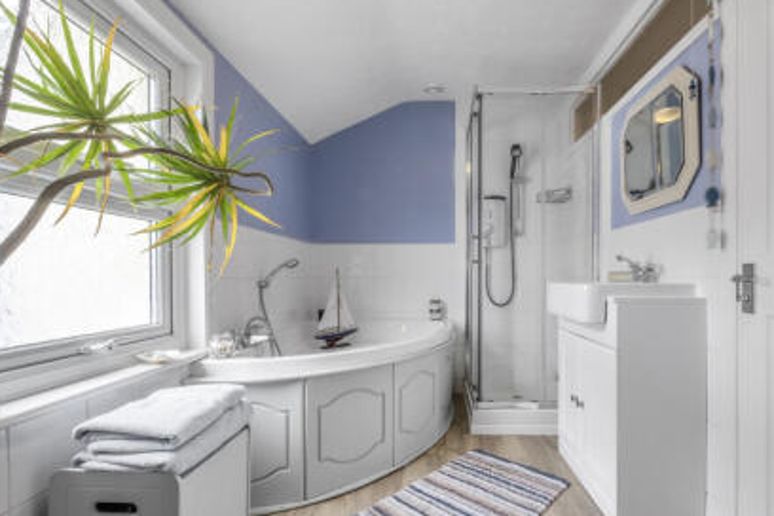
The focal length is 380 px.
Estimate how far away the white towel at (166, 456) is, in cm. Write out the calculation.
Edges: (74, 466), (249, 418)
Physical span ≈ 53.1 cm
Span in the image = √((249 - 74)² + (466 - 418)²) = 181 px
Depth = focal length · physical span / span in the image = 380 · 53.1 / 181 = 111.5 cm
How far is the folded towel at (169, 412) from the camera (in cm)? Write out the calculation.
Edges: (92, 444), (234, 384)
Physical span ≈ 45.1 cm
Span in the image = √((234 - 92)² + (444 - 384)²) = 154 px
Depth = focal length · physical span / span in the image = 380 · 45.1 / 154 = 111.3 cm
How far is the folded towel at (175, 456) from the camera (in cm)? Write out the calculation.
Edges: (73, 465), (249, 418)
Physical span ≈ 53.2 cm
Span in the image = √((249 - 73)² + (465 - 418)²) = 182 px
Depth = focal length · physical span / span in the image = 380 · 53.2 / 182 = 111.1 cm
